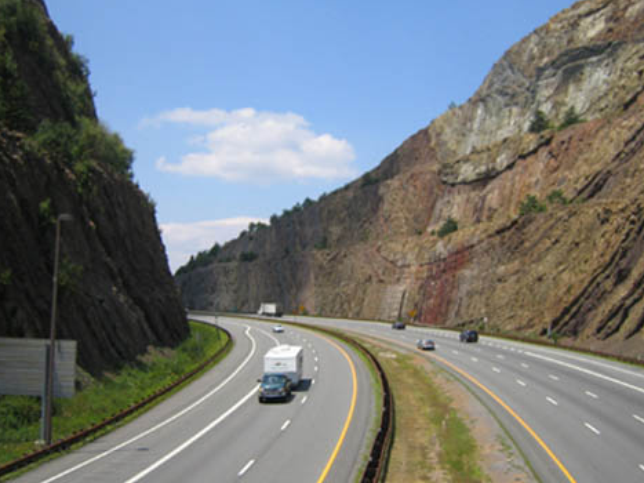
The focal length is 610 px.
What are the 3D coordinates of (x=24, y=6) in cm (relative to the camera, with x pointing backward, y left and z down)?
(-4467, 2108, -1663)

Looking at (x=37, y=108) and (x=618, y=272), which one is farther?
(x=618, y=272)

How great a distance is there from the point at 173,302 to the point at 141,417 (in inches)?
989

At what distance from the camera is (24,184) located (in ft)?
103

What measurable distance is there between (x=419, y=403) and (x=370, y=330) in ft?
145

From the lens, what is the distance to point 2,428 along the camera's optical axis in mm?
22713

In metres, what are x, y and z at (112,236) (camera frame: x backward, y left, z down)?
(-43.24, 14.62, -0.31)

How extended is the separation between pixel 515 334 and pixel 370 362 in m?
24.3

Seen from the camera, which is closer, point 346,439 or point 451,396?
point 346,439

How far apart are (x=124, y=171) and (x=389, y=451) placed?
139 feet

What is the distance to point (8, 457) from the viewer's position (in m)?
20.2

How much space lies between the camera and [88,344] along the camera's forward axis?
32309 mm

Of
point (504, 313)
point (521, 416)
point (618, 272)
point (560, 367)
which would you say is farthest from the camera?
point (504, 313)

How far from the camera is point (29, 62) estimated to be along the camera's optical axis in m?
44.1

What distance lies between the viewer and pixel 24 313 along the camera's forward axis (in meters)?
27.3

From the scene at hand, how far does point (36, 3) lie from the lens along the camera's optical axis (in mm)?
54540

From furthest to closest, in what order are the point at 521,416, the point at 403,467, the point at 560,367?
the point at 560,367 → the point at 521,416 → the point at 403,467

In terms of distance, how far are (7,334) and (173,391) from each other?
409 inches

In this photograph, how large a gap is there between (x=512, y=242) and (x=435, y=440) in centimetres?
5320

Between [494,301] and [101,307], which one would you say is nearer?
[101,307]

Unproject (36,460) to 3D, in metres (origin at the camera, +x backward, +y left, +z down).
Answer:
(-20.28, 9.43, 7.24)

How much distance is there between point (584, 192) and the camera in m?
69.4

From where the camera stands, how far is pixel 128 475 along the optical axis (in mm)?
18707
